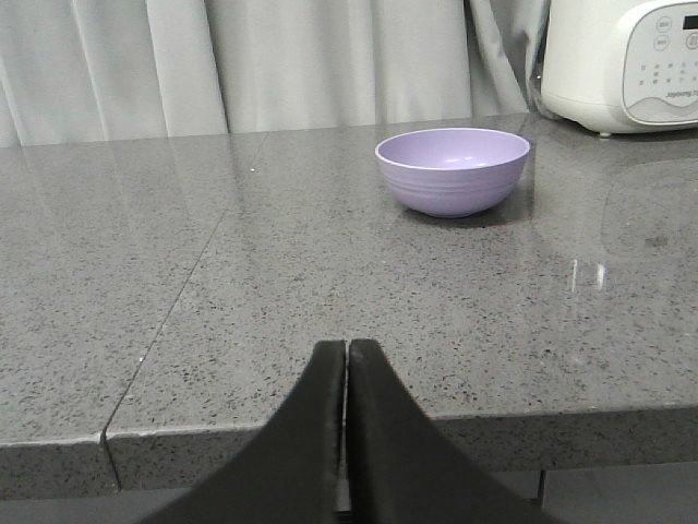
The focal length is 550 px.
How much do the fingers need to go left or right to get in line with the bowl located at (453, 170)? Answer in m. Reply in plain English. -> Roughly 0.086 m right.
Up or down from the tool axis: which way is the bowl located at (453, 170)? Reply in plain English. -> Shift down.
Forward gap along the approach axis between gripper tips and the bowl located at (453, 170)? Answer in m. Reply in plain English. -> Close to 0.321 m.
